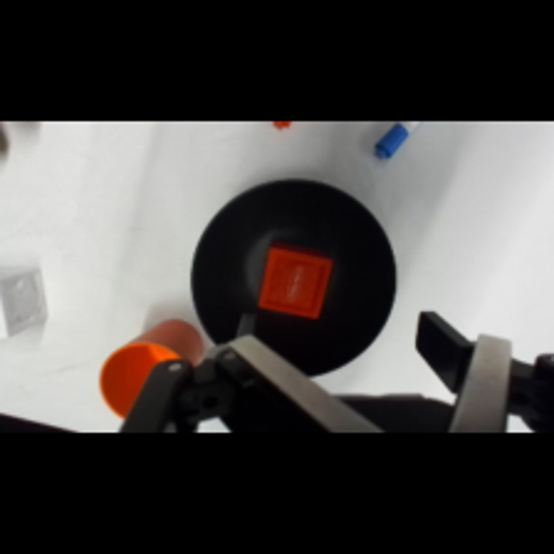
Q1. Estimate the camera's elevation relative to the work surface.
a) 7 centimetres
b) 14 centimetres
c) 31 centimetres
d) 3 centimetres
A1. c

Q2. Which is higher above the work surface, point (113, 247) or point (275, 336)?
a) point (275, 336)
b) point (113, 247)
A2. a

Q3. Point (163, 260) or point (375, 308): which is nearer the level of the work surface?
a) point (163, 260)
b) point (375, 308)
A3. a

